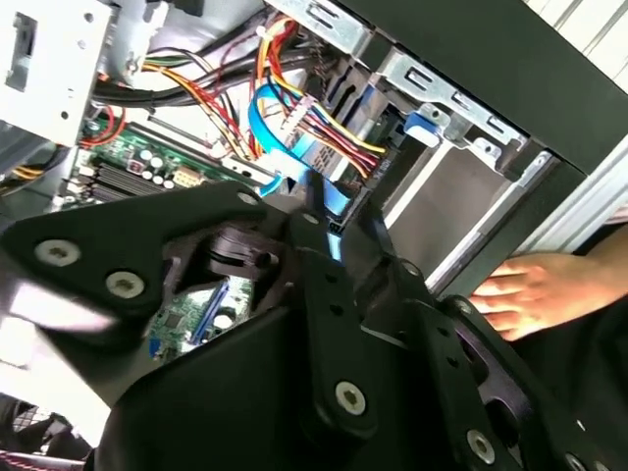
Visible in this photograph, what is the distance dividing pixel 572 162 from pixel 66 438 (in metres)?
0.418

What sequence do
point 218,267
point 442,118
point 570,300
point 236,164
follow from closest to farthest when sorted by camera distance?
point 218,267, point 442,118, point 236,164, point 570,300

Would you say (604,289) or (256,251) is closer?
(256,251)

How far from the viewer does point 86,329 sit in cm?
6.5

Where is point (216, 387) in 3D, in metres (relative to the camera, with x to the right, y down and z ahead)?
(-0.016, 0.026, 0.064)

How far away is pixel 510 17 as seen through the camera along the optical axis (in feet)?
0.483

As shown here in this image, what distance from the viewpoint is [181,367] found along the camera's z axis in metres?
0.065

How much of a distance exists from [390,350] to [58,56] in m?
0.159

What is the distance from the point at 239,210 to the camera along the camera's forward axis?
0.106 metres

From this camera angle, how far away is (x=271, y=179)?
35.4cm

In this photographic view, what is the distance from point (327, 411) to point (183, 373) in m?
0.024

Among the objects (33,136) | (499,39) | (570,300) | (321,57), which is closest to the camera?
(499,39)

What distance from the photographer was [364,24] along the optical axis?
0.147 meters

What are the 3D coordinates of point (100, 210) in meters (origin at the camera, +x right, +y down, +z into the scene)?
(-0.044, -0.005, 0.080)

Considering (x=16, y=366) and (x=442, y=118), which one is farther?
(x=442, y=118)

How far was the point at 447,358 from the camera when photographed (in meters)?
0.085

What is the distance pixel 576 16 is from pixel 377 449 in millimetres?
395

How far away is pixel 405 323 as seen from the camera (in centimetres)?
9.9

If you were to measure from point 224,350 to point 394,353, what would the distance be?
0.133ft

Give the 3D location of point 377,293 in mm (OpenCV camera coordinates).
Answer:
(20, 19, 122)

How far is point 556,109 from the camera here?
0.171 m

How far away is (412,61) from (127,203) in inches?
4.95
